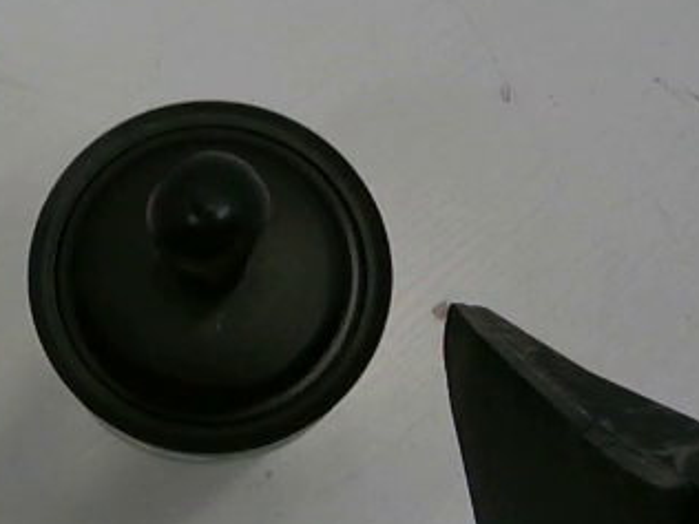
As the crow flies, the squat condiment bottle at (211, 273) to the point at (467, 131) is 17 centimetres.
In the depth comparison of the point at (381, 423) and the squat condiment bottle at (211, 273), the closer one is the squat condiment bottle at (211, 273).
The camera is separated from the point at (454, 111) by 28 centimetres.
By my estimate, the point at (432, 403) is 25 centimetres from the camera.
Relative to the camera, the point at (467, 131) sits at a depth of 28 centimetres.
